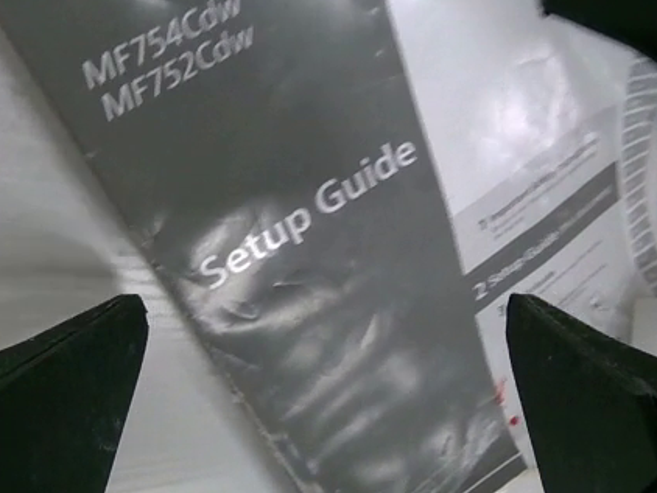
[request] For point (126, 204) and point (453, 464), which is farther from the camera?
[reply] point (453, 464)
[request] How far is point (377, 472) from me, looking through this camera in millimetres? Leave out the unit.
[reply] 226
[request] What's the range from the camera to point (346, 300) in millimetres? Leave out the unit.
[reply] 190
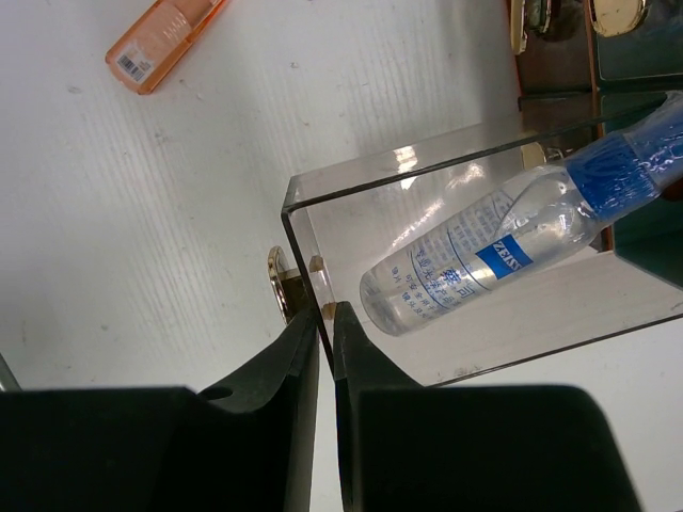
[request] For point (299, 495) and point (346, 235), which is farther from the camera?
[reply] point (346, 235)
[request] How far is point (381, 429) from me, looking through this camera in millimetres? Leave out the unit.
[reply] 32
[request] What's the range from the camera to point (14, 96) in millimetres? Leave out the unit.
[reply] 231
